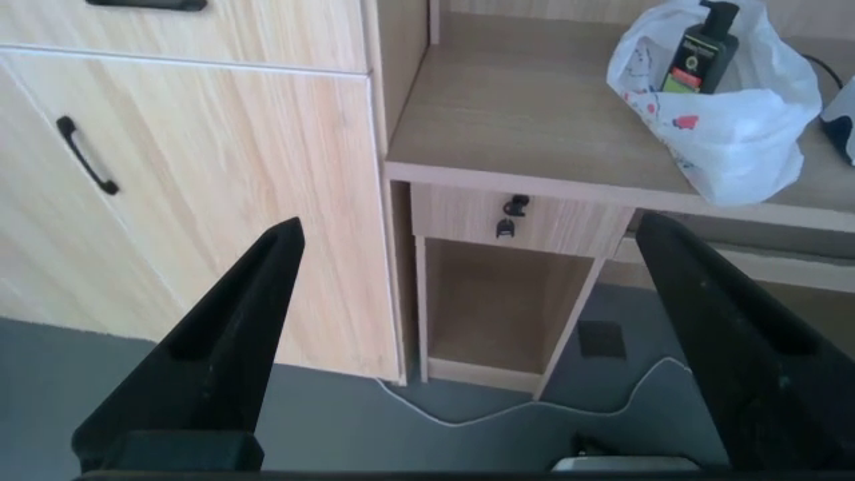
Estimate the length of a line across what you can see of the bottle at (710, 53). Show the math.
Real size: about 6.4 cm
Edge pixels: (681, 40), (729, 61)
Size in the image = sqrt((729 - 681)^2 + (61 - 40)^2) = 52 px
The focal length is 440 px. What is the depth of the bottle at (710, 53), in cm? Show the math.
Depth = focal length * real size / size in the image = 440 * 6.4 / 52 = 54.2 cm
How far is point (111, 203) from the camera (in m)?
0.668
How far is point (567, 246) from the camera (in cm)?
62.0
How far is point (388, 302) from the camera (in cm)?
76.1
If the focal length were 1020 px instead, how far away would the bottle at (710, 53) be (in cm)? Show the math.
Depth = focal length * real size / size in the image = 1020 * 6.4 / 52 = 125.5 cm
